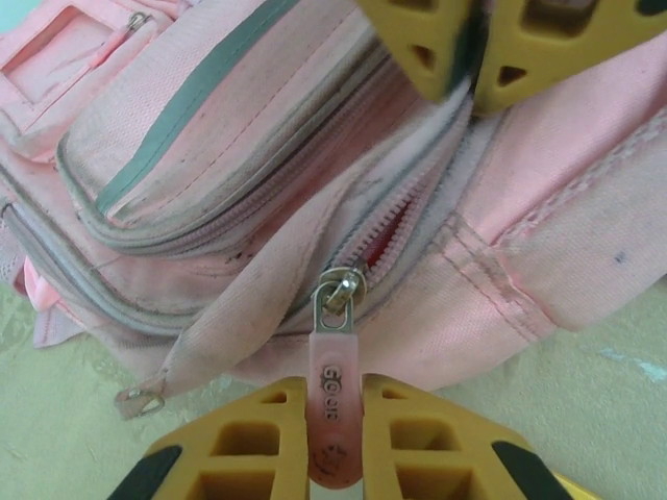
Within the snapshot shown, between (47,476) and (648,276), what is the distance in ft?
0.946

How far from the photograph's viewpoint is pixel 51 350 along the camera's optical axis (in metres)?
0.259

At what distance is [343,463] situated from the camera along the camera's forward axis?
0.074 meters

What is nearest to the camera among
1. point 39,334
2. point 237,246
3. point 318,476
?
point 318,476

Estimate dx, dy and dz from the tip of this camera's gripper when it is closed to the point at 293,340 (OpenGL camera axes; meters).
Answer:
(-0.010, 0.009, -0.015)

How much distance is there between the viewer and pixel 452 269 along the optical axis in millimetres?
96

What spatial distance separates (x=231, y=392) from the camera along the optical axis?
0.193 metres

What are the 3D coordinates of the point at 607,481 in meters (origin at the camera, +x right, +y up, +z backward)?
(0.087, -0.073, -0.126)

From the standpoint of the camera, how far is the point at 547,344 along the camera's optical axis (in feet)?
0.480

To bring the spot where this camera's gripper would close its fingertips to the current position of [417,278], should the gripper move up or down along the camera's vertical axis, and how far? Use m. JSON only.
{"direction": "up", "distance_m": 0.027}

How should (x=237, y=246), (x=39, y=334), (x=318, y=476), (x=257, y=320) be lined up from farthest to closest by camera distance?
(x=39, y=334), (x=237, y=246), (x=257, y=320), (x=318, y=476)

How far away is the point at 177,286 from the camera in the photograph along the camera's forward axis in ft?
0.439

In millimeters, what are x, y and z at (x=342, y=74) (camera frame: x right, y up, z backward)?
(4, 50, -117)

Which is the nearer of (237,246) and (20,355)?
(237,246)

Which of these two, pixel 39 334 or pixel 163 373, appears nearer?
pixel 163 373

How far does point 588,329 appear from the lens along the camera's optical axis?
0.143 meters

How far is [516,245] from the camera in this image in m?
0.092

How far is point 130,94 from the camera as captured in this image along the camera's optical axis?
0.170m

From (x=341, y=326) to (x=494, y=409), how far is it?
9.5 centimetres

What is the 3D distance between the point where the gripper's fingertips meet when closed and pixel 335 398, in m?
0.019

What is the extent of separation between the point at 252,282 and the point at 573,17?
0.080 metres

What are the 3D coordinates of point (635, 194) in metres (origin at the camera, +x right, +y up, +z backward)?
(0.067, 0.012, -0.087)

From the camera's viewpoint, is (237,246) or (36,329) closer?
(237,246)

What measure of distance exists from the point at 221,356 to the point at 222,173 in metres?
0.056

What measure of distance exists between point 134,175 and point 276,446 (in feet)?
0.362

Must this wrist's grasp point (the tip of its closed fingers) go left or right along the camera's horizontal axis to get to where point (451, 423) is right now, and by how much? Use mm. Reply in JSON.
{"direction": "right", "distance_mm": 21}

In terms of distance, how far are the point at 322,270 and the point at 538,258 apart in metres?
0.050
